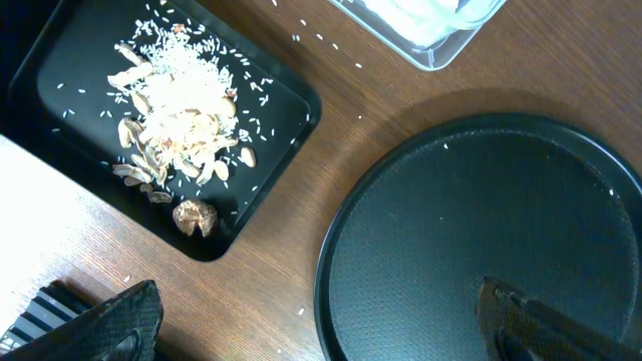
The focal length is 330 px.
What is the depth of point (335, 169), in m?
0.33
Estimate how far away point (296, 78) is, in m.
0.30
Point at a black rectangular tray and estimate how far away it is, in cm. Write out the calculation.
Position in the image: (72, 58)
Edge pixels: (43, 30), (274, 183)
Apparent size = sqrt((274 - 43)**2 + (183 - 30)**2) = 277 px
Physical size ~ 25.8 cm
Distance = focal length * physical size / apparent size = 330 * 25.8 / 277 = 30.7 cm
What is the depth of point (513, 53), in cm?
31.9
